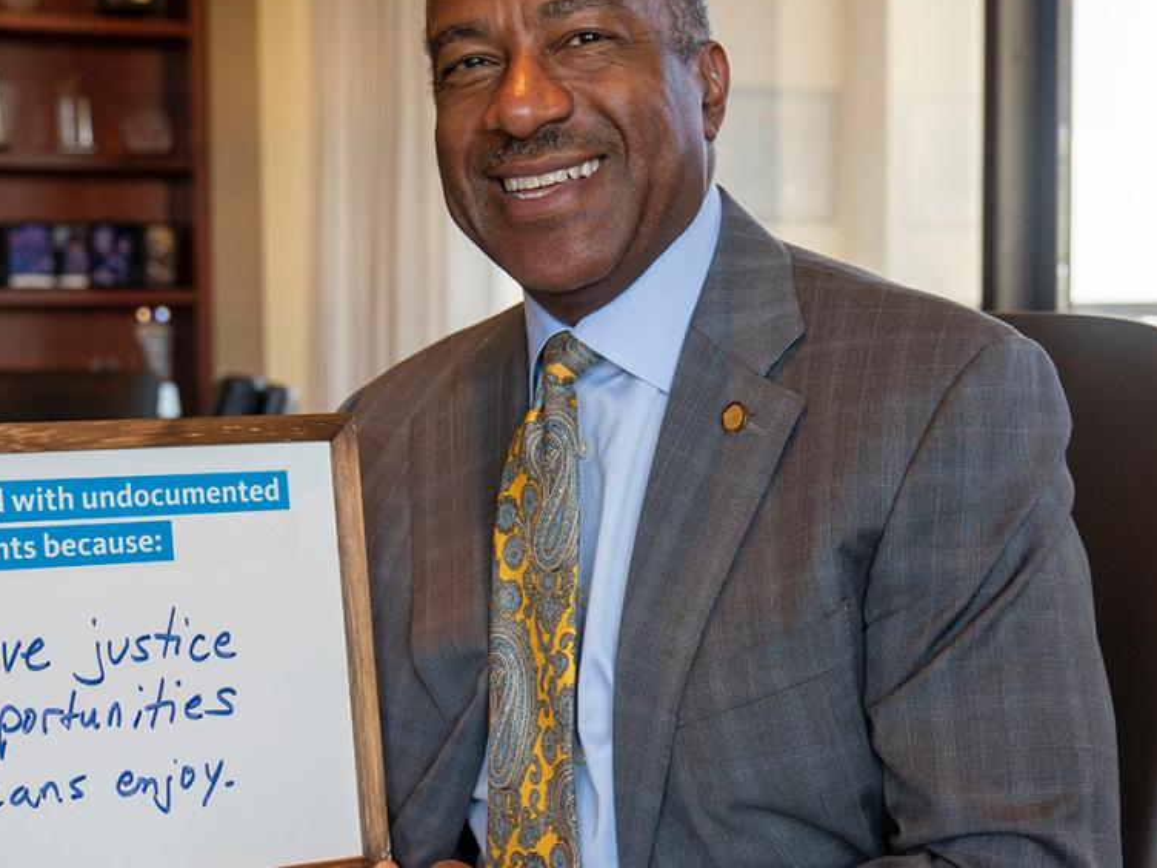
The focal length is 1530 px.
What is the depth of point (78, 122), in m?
4.957
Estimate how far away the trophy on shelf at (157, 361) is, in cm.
506.2
